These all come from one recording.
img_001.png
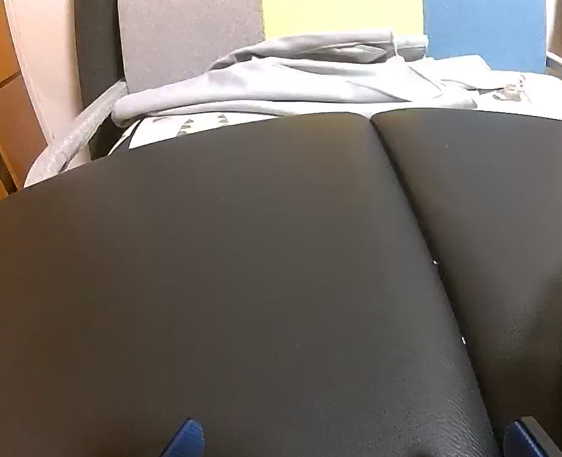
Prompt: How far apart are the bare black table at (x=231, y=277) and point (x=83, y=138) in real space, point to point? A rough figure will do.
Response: 0.61 m

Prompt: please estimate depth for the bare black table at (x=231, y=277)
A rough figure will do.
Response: 0.26 m

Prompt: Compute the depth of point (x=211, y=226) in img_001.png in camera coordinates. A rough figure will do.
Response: 0.31 m

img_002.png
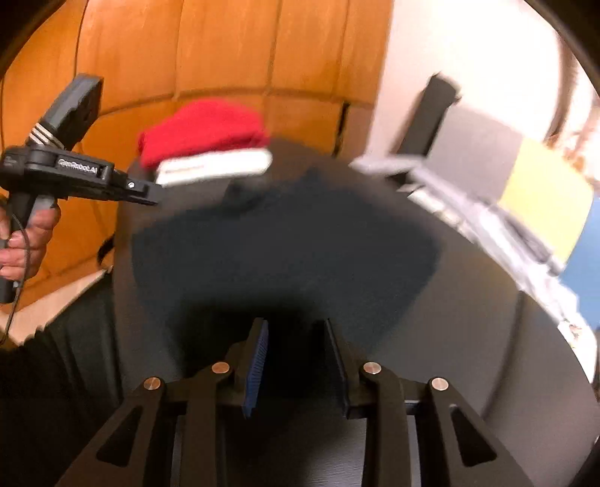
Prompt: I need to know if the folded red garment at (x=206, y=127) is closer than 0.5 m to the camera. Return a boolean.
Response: true

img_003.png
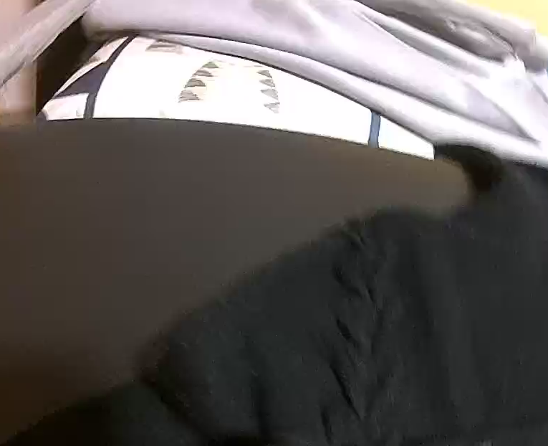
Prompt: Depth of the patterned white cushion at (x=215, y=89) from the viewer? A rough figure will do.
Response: 0.47 m

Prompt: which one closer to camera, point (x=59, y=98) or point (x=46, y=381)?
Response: point (x=46, y=381)

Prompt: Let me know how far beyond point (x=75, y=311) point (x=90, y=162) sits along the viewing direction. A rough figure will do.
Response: 0.07 m

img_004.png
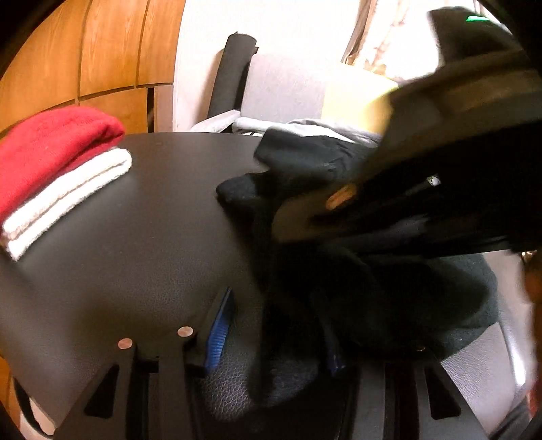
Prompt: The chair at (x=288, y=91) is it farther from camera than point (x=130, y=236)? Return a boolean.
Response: true

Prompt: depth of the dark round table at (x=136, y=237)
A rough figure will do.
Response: 0.16 m

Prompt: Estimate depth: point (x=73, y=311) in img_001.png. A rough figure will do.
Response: 0.27 m

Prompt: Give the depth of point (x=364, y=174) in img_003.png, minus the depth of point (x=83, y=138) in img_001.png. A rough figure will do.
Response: -0.43 m

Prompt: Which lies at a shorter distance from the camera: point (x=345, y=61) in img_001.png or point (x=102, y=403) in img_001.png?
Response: point (x=102, y=403) in img_001.png

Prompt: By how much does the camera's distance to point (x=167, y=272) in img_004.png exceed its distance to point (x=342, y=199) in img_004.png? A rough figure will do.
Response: 0.07 m

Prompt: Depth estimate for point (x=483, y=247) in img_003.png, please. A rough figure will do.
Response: 0.19 m

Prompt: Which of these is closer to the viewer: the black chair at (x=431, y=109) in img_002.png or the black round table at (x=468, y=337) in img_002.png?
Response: the black round table

